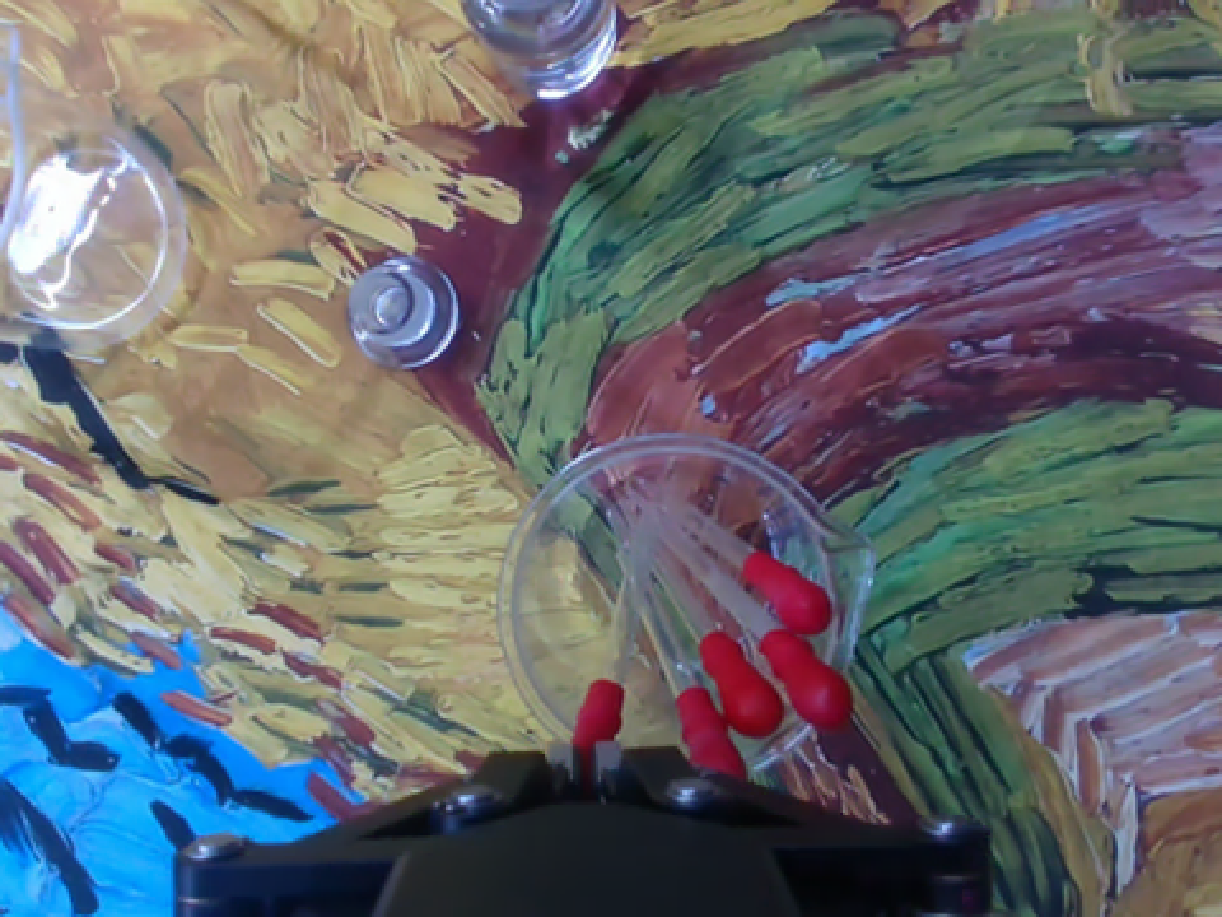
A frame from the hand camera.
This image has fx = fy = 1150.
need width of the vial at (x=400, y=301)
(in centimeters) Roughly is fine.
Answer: 4 centimeters
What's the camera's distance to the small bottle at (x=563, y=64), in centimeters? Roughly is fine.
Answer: 36 centimeters
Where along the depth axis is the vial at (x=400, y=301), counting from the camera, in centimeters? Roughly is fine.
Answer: 39 centimeters
